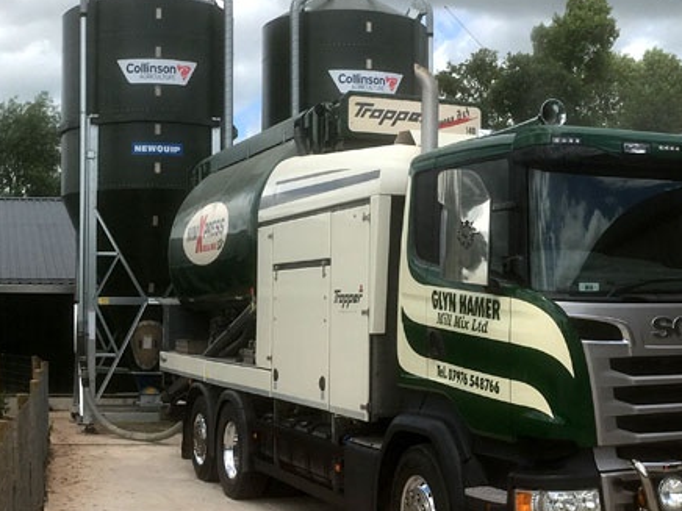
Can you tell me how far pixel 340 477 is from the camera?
8.62m

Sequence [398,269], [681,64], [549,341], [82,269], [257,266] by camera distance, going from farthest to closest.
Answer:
1. [681,64]
2. [82,269]
3. [257,266]
4. [398,269]
5. [549,341]

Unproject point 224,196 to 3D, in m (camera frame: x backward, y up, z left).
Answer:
(-11.64, 0.62, 1.21)

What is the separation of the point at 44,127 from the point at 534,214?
46780 mm

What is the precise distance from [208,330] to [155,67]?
4.89 metres

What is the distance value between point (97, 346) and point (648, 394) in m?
11.3

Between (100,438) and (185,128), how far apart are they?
4592mm

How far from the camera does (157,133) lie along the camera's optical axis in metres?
16.1

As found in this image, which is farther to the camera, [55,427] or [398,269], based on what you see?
[55,427]

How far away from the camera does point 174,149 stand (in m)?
16.1

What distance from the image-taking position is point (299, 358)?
9240 mm

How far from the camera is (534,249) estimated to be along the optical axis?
656cm

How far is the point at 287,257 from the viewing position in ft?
31.5

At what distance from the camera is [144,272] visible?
16336 millimetres

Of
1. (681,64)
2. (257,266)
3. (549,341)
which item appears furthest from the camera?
(681,64)

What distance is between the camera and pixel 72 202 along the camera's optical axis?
17017 mm

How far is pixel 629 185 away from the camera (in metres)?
6.83

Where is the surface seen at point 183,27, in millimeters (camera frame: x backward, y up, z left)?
(-16332, 3315, 2285)

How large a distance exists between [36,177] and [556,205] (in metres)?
46.3

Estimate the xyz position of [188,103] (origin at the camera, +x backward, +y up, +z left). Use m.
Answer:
(-16.27, 2.20, 2.21)

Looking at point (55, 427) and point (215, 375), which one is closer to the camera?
point (215, 375)

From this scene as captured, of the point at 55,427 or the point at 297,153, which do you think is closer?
the point at 297,153

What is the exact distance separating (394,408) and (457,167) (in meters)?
1.90
